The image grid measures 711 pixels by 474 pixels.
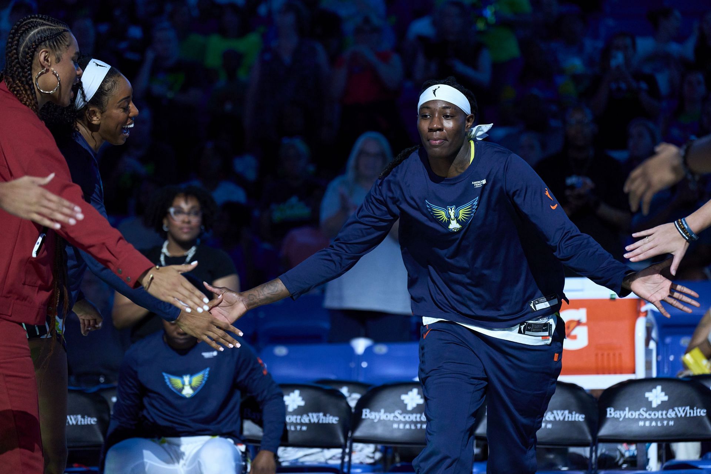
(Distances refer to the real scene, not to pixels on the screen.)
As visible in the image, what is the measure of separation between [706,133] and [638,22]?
3419 millimetres

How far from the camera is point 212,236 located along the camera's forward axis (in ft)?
53.2

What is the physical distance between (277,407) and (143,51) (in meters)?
9.22

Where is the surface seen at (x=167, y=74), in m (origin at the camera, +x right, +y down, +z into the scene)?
(-2.00, -1.73, 18.17)

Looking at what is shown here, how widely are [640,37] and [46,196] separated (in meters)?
12.7

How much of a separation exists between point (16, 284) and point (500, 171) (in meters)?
2.57

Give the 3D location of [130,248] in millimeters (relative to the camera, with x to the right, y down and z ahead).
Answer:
(-791, 41, 5992)

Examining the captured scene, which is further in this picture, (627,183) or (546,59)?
(546,59)

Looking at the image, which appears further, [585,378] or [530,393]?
[585,378]

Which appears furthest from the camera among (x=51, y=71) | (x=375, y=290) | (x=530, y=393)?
(x=375, y=290)

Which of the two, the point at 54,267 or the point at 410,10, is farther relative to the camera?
the point at 410,10

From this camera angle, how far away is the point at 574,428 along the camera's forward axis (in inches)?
390

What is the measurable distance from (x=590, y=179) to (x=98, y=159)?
5972mm

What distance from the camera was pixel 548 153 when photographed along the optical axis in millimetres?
15883

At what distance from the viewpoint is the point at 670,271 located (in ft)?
22.7

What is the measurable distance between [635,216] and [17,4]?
6994 mm

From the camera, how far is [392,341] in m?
12.9

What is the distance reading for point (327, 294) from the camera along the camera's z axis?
13305 mm

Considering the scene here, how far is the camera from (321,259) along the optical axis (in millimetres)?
8102

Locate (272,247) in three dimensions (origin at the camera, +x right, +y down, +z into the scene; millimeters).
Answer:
(-788, 97, 16141)

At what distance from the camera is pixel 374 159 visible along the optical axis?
14234 millimetres

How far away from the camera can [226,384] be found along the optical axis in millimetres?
9953

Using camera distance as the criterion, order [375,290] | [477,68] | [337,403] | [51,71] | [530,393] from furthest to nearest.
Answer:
[477,68] > [375,290] > [337,403] > [530,393] > [51,71]
